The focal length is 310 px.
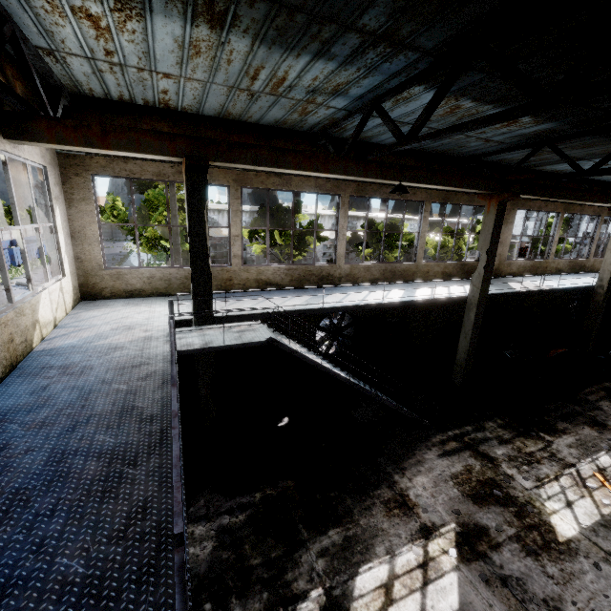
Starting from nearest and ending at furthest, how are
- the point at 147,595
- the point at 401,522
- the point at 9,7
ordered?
1. the point at 147,595
2. the point at 9,7
3. the point at 401,522

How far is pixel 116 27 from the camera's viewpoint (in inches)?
198

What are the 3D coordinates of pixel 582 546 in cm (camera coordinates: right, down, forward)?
(611, 531, 673)

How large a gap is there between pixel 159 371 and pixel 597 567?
31.5 ft

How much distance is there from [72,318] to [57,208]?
9.21 ft

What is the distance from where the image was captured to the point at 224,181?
9711mm

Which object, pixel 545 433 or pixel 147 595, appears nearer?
pixel 147 595

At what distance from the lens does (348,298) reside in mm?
10719

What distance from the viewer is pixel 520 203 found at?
1537 cm

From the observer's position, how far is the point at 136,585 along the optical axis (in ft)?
7.33

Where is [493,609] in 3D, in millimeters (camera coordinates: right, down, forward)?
(3413, 5533, 5559)

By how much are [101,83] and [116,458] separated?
8.31 metres

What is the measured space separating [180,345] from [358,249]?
2876cm

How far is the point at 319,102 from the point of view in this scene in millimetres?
7840

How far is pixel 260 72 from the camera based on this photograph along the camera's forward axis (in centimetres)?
636

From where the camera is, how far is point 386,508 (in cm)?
743

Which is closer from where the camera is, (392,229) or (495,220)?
(495,220)

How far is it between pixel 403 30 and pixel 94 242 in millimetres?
8964

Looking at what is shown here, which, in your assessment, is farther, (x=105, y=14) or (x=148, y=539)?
(x=105, y=14)

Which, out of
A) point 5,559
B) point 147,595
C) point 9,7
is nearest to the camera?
point 147,595

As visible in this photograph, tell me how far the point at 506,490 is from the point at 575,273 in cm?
1721

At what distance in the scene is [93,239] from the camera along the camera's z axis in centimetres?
875

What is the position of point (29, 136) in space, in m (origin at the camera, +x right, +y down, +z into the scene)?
(-4.92, -3.02, 5.44)
